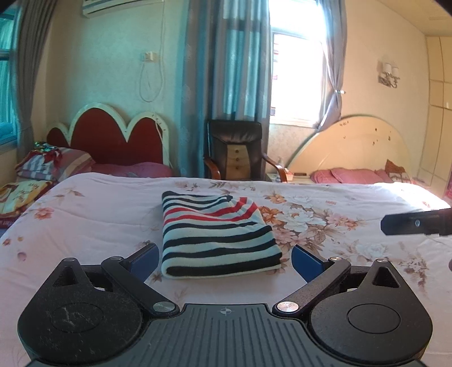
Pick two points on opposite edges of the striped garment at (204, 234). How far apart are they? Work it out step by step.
Real size: about 21.6 cm
Opposite edges: (162, 234), (274, 236)
Apparent size = sqrt((274 - 162)^2 + (236 - 234)^2) = 112 px
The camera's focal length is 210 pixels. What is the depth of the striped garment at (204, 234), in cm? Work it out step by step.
Distance from the camera = focal length * real size / apparent size = 210 * 21.6 / 112 = 40.5 cm
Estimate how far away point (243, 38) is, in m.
1.436
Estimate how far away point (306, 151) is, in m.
1.964
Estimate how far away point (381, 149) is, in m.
1.980
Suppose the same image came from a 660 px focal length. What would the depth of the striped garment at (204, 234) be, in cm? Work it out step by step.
Distance from the camera = focal length * real size / apparent size = 660 * 21.6 / 112 = 127.3 cm
